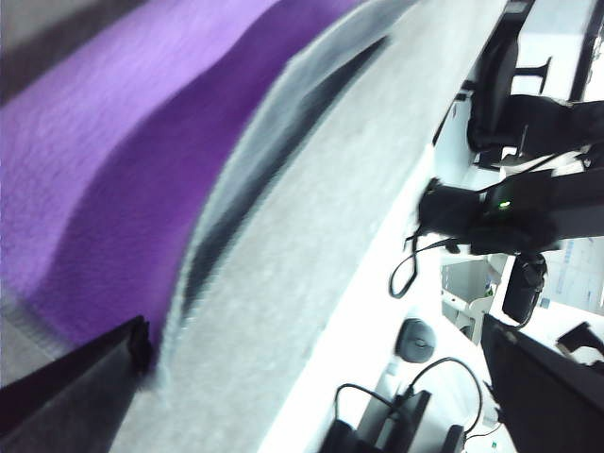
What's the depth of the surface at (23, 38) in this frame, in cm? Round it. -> about 12 centimeters
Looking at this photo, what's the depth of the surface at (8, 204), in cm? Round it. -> about 13 centimeters
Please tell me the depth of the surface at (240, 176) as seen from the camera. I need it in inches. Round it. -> about 8 inches
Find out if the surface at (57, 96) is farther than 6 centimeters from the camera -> yes
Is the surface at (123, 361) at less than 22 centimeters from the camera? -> yes
